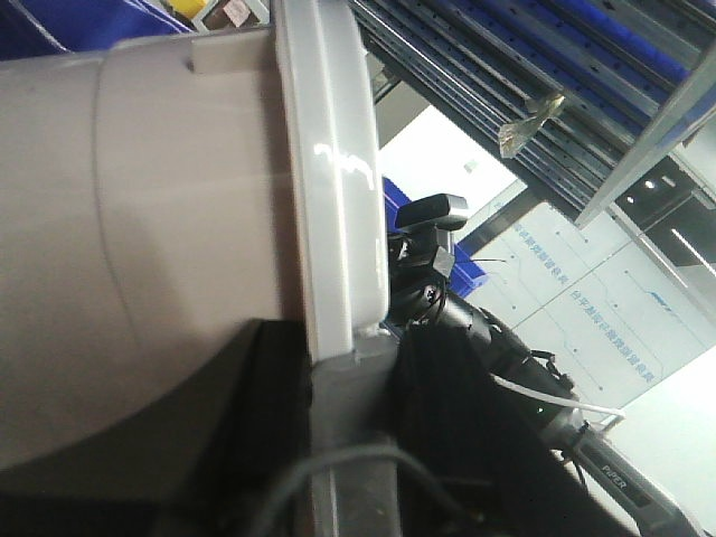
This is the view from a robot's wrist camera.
(1) The spot at (336, 40) — depth?
Solution: ~0.098 meters.
(2) The spot at (64, 123) — depth?
Solution: ~0.105 meters.
(3) The spot at (140, 349) — depth?
Solution: ~0.106 meters.
(4) The spot at (157, 53) — depth?
Solution: ~0.111 meters.
(5) The spot at (382, 212) — depth?
Solution: ~0.101 meters.
